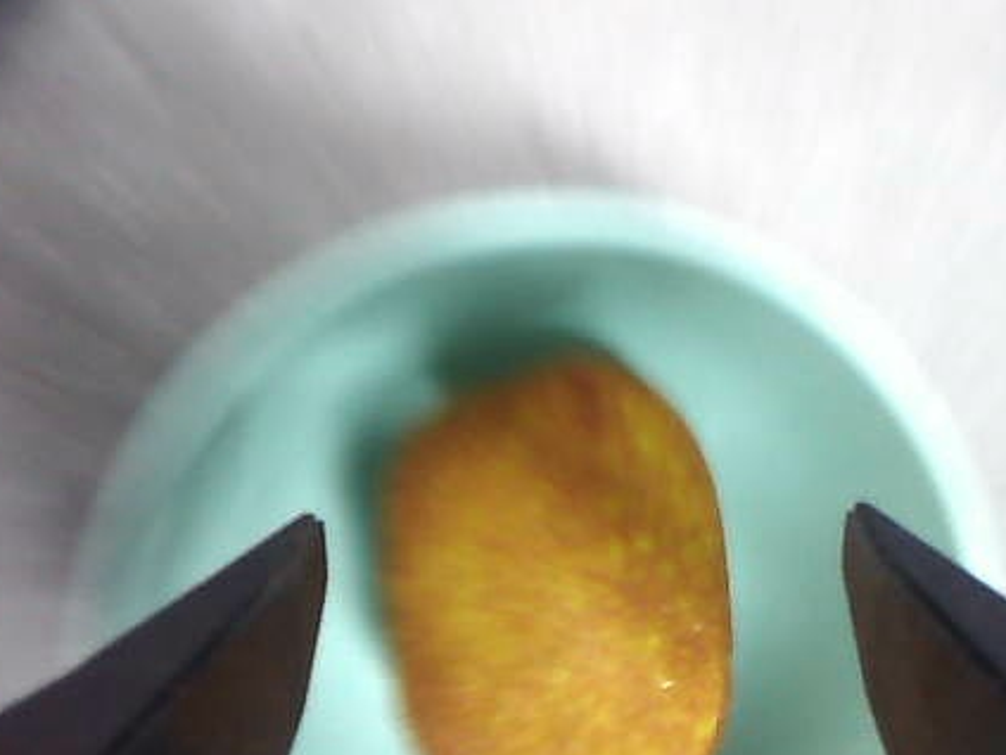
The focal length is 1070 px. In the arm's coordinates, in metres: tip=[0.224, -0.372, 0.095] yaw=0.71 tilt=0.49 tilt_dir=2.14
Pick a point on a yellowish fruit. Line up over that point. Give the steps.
Yellowish fruit: pixel (558, 592)
Spot straight below the gripper: (581, 515)
Offset right in the picture ≈ -0.003 m
Offset up in the picture ≈ -0.010 m
Picture right, in the arm's axes = (cos(yaw), sin(yaw)) = (cos(0.71), sin(0.71)) = (0.758, 0.652)
Picture up, in the arm's axes = (-sin(yaw), cos(yaw)) = (-0.652, 0.758)
Move = offset right * picture right + offset up * picture up = -0.003 * (0.758, 0.652) + (-0.010) * (-0.652, 0.758) = (0.004, -0.010) m
Target = tip + move = (0.224, -0.372) + (0.004, -0.010) = (0.228, -0.382) m
Distance to move = sqrt(0.004^2 + (-0.010)^2) = 0.011 m
Lined up before moving (within 0.02 m)? 0.011 < 0.02, so yes
